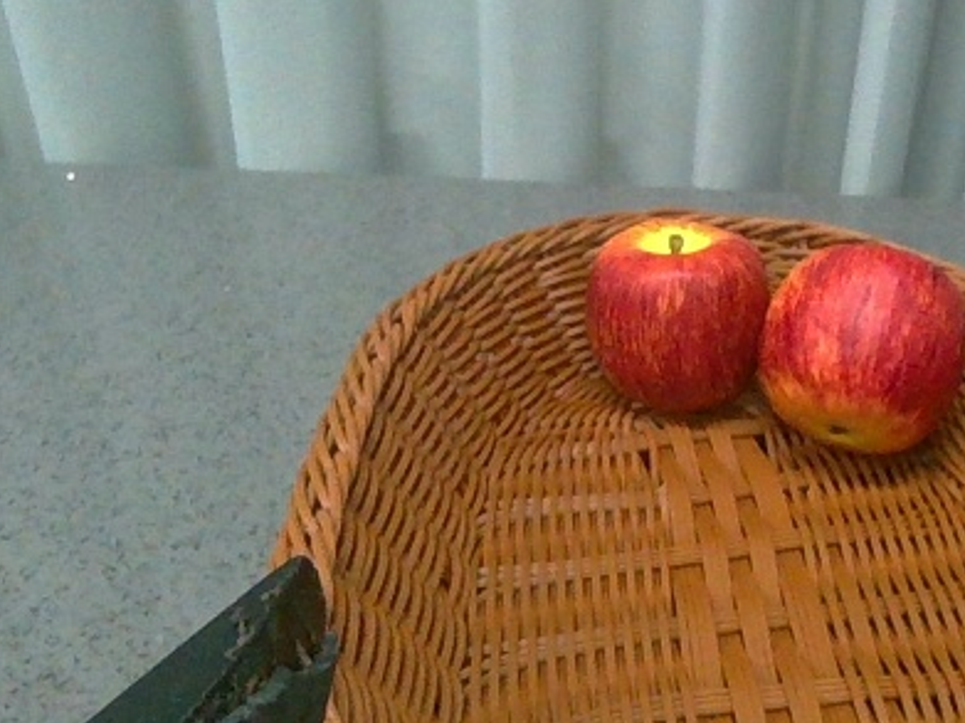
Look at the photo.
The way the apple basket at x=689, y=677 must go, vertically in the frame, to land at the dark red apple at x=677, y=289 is up.
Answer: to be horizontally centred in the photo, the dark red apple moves left.
